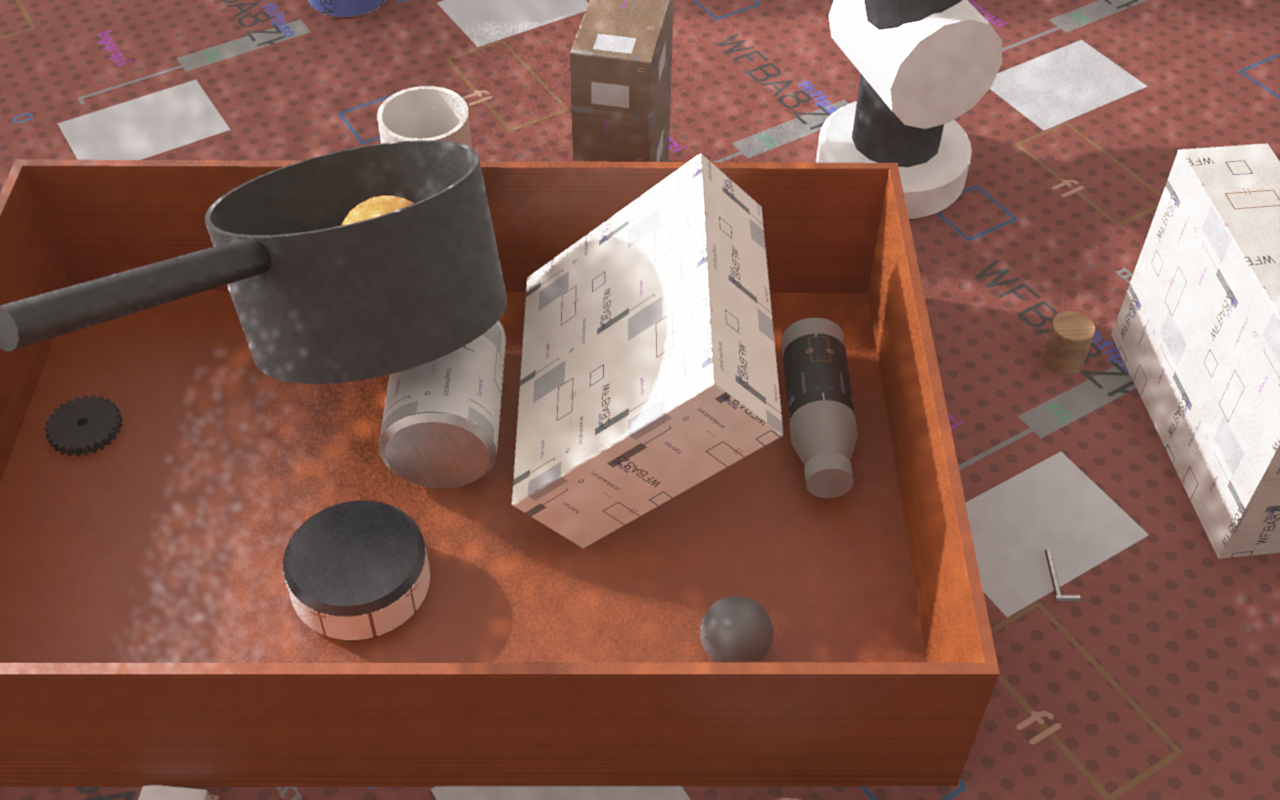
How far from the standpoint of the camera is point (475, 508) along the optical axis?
0.92 meters

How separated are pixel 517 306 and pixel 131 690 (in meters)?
0.43

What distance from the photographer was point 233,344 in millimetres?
1016

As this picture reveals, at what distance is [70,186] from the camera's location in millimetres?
978

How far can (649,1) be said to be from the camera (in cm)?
103.2

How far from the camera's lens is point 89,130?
1.18 m

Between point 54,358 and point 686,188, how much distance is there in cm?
46.5

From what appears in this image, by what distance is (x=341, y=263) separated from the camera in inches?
31.88

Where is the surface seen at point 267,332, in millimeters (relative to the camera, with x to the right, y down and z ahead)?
(-221, -40, 848)

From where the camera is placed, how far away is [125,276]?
734 millimetres

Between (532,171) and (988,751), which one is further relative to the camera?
(532,171)

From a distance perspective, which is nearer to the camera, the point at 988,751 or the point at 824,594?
the point at 988,751

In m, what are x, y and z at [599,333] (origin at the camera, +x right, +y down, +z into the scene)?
(-0.025, -0.042, 0.895)

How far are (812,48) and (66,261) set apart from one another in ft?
2.14

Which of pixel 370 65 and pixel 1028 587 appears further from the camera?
pixel 370 65

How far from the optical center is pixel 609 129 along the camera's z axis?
103.1 cm

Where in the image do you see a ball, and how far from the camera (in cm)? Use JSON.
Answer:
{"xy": [736, 631], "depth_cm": 81.4}

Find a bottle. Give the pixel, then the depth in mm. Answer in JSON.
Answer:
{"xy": [820, 404], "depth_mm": 926}

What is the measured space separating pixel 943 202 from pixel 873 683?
512 millimetres
